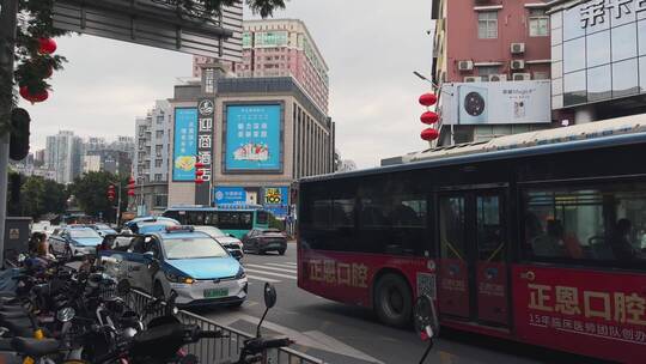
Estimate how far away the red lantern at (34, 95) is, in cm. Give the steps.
Edges: (18, 92), (49, 96)
Physical size ≈ 36.5 cm
Size in the image = √((49 - 18)² + (96 - 92)²) = 31 px
Focal length ≈ 570 px
Distance from the camera = focal length · physical size / size in the image = 570 · 36.5 / 31 = 671.1 cm
